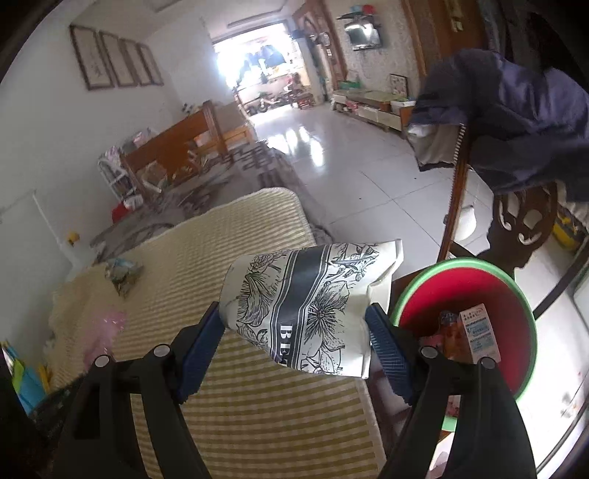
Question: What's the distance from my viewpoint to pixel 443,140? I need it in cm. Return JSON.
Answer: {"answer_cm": 41.7}

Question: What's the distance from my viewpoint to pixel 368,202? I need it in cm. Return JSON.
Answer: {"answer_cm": 148.4}

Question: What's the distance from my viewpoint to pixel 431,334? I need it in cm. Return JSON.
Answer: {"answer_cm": 36.1}

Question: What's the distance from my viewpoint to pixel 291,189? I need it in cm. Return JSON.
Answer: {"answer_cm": 40.2}

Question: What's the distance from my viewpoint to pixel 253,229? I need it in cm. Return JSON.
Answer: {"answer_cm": 34.8}

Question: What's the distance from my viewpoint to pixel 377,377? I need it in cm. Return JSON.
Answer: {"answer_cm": 15.8}

